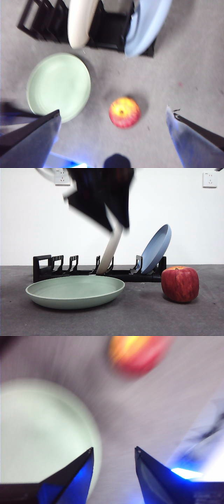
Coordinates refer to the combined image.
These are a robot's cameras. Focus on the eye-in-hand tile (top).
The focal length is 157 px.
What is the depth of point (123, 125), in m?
0.340
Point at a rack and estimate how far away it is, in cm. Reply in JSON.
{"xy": [105, 31], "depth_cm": 46.2}
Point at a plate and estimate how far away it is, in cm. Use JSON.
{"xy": [59, 85], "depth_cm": 47.0}
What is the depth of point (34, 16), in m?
0.472
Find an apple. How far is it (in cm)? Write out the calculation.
Pixel: (125, 113)
Edge pixels: (115, 99), (132, 125)
Size in the image = √((132 - 115)² + (125 - 99)²) = 31 px
Actual size ≈ 6.7 cm
Distance from the camera = focal length × actual size / size in the image = 157 × 6.7 / 31 = 33.9 cm
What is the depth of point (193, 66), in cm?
38.7
